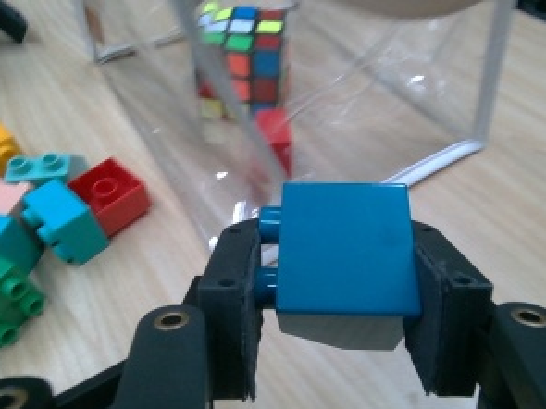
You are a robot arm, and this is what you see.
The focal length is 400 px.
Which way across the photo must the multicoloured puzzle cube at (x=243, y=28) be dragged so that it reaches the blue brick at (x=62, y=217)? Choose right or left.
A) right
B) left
B) left
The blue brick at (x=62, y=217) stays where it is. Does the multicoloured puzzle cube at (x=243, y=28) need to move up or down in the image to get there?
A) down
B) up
A) down
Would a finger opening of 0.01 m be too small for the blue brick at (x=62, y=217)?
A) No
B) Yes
B) Yes
